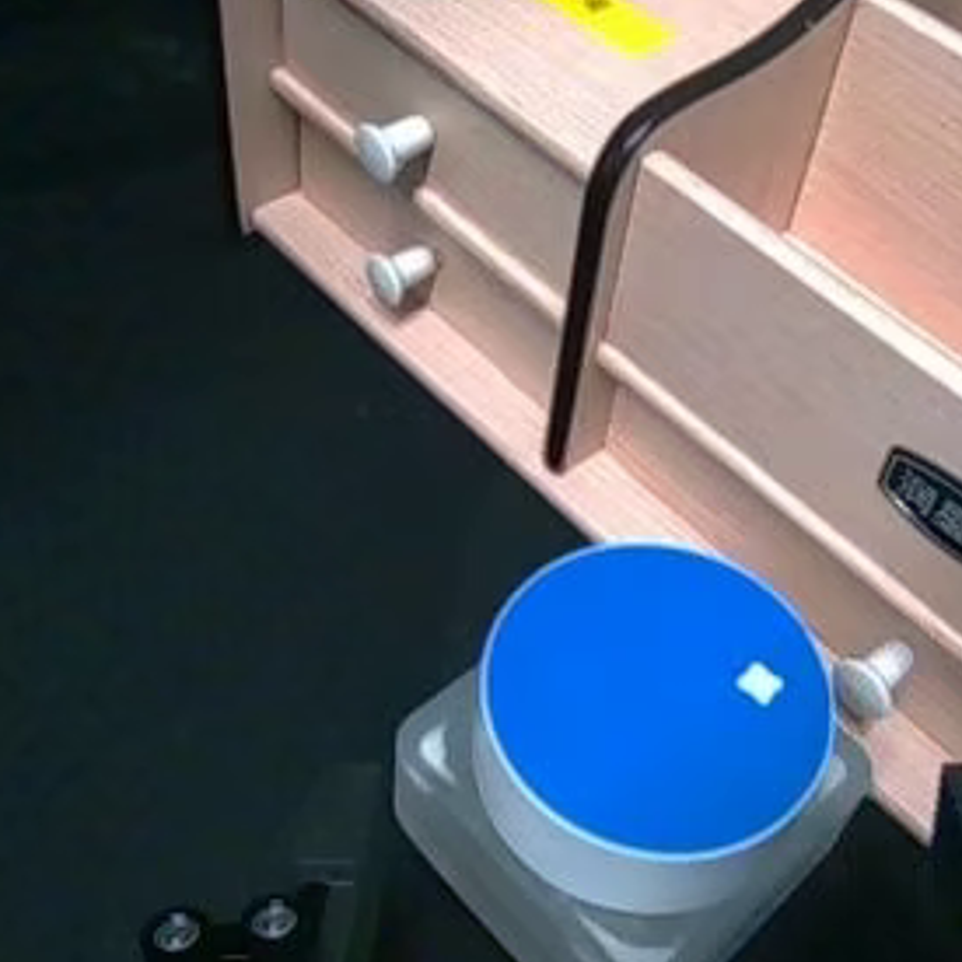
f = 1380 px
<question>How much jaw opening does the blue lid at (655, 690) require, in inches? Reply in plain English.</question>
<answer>Side to side, the width of the blue lid at (655, 690) is about 2.1 inches.</answer>
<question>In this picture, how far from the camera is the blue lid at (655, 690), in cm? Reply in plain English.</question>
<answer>Along the camera's viewing axis, the blue lid at (655, 690) is 20.6 centimetres out.</answer>
